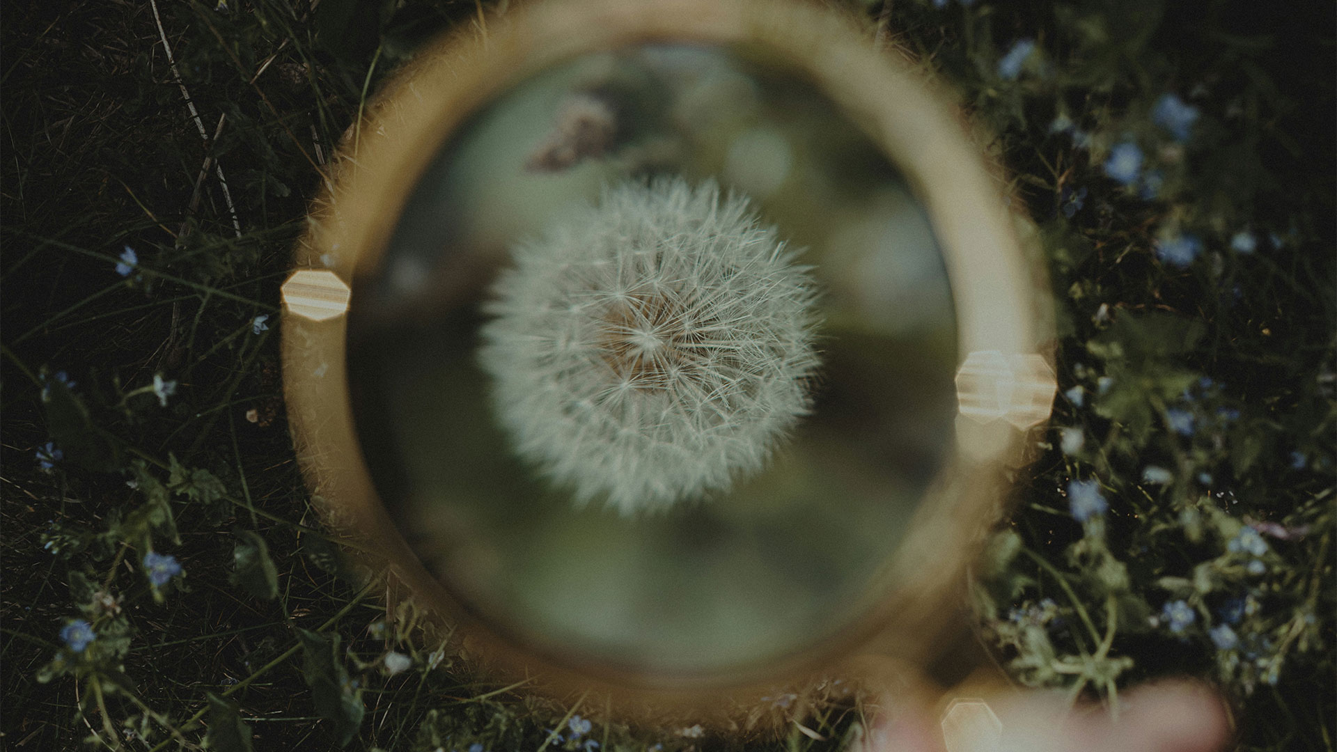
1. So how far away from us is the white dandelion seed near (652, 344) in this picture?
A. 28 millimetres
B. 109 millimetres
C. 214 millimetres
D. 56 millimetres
B
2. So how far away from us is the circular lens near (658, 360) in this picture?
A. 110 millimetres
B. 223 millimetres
A
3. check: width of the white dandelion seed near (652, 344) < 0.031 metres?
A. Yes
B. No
B
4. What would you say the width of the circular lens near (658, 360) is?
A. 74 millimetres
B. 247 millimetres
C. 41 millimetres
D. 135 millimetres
A
